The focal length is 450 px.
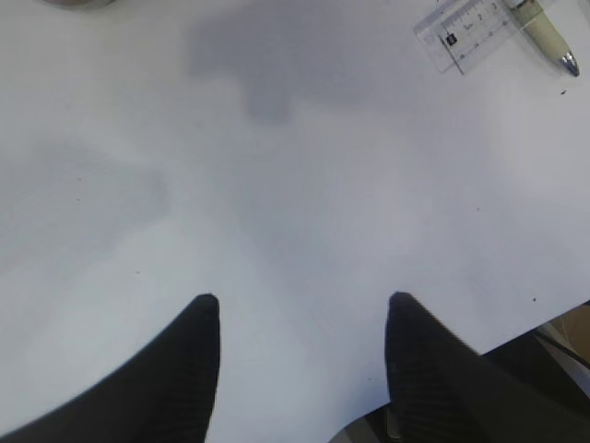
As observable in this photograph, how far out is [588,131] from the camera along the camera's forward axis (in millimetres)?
276

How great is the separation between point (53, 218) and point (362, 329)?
17.9 centimetres

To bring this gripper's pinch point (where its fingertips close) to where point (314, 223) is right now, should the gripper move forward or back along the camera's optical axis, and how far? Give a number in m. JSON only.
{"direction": "forward", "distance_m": 0.133}

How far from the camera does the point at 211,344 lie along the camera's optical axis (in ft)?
0.356

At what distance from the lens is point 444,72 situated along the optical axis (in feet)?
0.835

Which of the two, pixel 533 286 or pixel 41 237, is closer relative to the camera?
pixel 41 237

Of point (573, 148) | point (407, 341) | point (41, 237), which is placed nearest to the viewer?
point (407, 341)

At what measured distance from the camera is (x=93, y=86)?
0.226m

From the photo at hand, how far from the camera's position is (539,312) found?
28.7 cm

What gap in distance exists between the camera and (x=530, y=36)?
10.21 inches

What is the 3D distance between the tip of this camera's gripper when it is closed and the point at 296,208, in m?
0.134

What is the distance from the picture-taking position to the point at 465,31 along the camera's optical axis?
253 millimetres

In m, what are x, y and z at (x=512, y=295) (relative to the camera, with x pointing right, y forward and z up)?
(0.134, 0.282, -0.055)

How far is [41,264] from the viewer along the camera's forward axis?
0.761 ft

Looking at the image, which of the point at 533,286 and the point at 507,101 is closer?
the point at 507,101

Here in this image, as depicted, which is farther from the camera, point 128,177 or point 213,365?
point 128,177

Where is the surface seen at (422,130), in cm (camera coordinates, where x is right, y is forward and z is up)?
(7.2, 25.7, 4.3)

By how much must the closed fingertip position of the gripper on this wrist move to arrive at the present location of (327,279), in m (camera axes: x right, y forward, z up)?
(0.017, 0.139, -0.010)

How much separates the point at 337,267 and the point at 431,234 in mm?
59

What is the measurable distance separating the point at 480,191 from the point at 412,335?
0.195 metres

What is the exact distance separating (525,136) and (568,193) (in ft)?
0.155

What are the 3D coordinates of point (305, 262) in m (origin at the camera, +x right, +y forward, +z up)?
(0.006, 0.256, -0.032)

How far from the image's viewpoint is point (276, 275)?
0.254 metres

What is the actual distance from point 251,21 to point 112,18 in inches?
2.66

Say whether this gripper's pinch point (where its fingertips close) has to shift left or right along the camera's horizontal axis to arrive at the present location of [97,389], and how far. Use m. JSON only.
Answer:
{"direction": "left", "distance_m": 0.035}

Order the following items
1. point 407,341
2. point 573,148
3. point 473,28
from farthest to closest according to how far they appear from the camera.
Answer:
1. point 573,148
2. point 473,28
3. point 407,341
